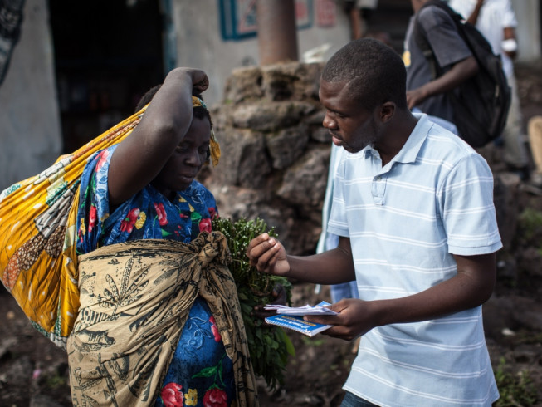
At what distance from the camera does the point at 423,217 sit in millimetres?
1830

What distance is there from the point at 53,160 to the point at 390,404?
5792mm

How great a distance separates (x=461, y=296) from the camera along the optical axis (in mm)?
1758

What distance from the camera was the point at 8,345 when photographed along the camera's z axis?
13.5ft

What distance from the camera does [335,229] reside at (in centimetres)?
221

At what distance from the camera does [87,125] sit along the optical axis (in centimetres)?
991

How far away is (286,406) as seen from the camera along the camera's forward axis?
3.38 meters

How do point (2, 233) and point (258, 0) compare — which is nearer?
point (2, 233)

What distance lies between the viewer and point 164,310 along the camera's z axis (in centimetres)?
184

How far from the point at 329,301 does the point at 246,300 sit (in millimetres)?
1974

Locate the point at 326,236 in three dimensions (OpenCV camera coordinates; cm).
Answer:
(37, 22, 358)

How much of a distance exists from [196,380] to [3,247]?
883mm

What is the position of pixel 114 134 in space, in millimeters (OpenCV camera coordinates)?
(-576, -255, 1998)

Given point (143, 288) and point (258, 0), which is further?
point (258, 0)

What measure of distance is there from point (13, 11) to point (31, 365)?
4.22m

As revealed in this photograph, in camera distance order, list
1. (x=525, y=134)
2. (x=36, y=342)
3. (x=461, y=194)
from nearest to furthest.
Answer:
(x=461, y=194) → (x=36, y=342) → (x=525, y=134)

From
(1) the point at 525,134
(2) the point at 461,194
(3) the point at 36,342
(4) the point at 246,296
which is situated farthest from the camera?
(1) the point at 525,134

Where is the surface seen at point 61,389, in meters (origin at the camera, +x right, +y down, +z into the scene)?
(-1.38, 1.23, 3.58)

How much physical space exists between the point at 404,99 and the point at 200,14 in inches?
246

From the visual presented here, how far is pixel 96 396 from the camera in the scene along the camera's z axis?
185cm

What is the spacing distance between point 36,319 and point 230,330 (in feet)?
2.65

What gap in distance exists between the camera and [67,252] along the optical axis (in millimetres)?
1976

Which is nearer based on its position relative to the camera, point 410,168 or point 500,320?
point 410,168
